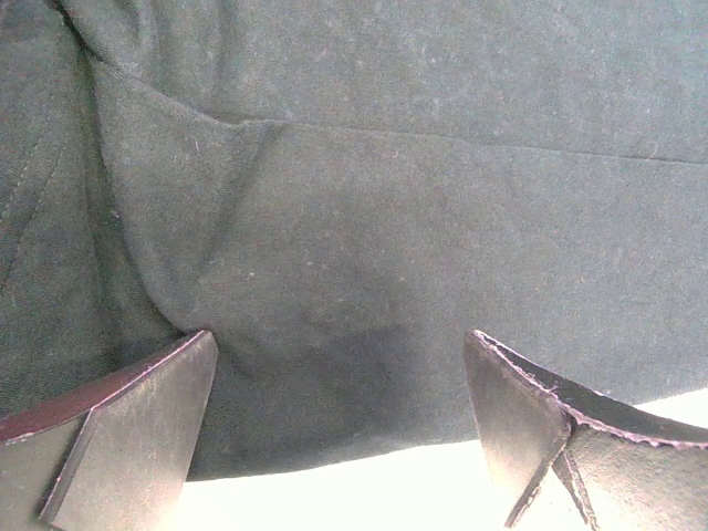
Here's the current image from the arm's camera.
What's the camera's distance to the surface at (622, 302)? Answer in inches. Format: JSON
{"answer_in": 8.5}
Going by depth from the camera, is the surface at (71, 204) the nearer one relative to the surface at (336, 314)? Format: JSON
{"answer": true}
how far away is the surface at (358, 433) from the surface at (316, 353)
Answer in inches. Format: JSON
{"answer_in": 1.4}
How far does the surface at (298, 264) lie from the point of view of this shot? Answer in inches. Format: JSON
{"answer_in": 6.1}
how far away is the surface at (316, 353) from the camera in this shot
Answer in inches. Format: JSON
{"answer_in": 6.4}
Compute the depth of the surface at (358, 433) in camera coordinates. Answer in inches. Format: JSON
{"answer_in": 6.6}
